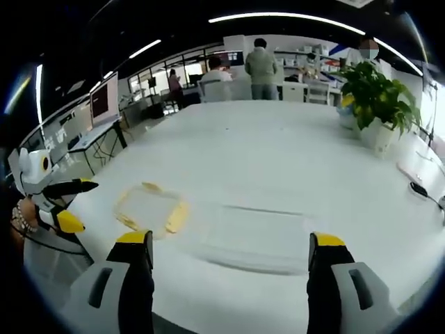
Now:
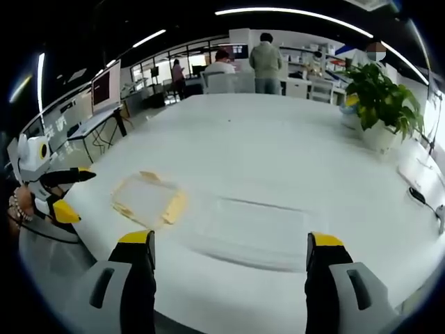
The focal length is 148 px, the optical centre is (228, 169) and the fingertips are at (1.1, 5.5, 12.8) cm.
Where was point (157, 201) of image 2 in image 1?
[159, 211]
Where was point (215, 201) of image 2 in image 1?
[217, 209]
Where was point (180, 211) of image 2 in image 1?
[182, 220]
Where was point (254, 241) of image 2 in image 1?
[256, 247]
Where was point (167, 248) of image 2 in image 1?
[171, 256]
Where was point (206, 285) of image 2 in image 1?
[210, 291]
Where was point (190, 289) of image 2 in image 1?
[194, 295]
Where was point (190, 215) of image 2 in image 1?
[192, 224]
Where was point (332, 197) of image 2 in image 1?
[331, 199]
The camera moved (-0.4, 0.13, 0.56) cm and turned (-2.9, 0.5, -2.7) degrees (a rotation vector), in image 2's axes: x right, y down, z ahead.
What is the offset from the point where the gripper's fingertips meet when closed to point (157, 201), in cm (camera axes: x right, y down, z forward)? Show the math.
Same point in image 1: (159, 211)
Lens distortion: too large to triangulate
Depth by eye ≈ 26.9 cm
Right of the camera ≈ -14.3 cm
Down from the camera ≈ 6.4 cm
From the fingertips = (right, down, depth) − fingertips = (-14.3, 6.4, 26.9) − (1.1, 5.5, 12.8) = (-15.4, 0.9, 14.1) cm
If I closed now, would that point be between the fingertips? no
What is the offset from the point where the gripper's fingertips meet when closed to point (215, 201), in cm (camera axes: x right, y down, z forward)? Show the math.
Same point in image 1: (217, 209)
Lens distortion: small
Corrected for the turn = (217, 209) rotated by (2.9, -0.5, 2.7) degrees = (214, 201)
Shift in x = 214 − 215 = -1 px, too small to triangulate
Depth by eye ≈ 26.4 cm
Right of the camera = (x − centre x) × depth / focal length = (215 − 228) × 26.4 / 148 = -2.3 cm
Down from the camera = (y − centre y) × depth / focal length = (201 − 169) × 26.4 / 148 = 5.7 cm
From the fingertips = (right, down, depth) − fingertips = (-2.3, 5.7, 26.4) − (1.1, 5.5, 12.8) = (-3.4, 0.2, 13.6) cm
If I closed now, would that point be between the fingertips? no
